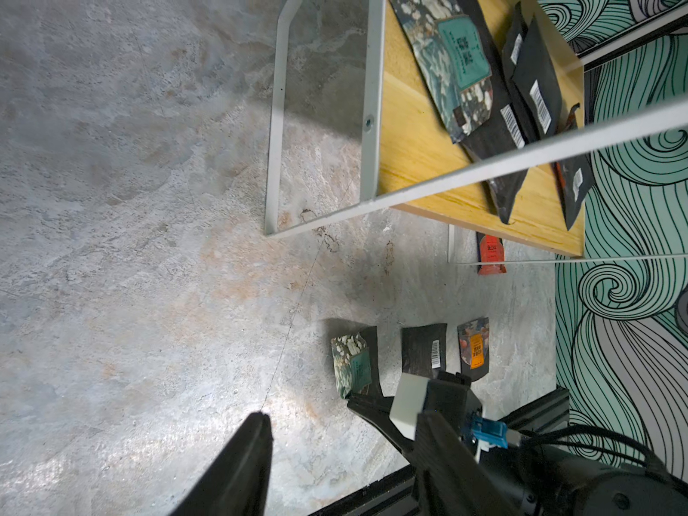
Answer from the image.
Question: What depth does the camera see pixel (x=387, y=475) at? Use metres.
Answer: 0.350 metres

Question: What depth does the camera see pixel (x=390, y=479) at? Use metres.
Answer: 0.352 metres

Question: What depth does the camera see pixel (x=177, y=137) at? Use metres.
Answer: 0.236 metres

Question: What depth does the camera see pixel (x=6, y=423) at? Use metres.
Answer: 0.177 metres

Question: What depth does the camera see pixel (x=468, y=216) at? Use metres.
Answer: 0.183 metres

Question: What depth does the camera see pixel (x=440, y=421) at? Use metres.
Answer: 0.085 metres

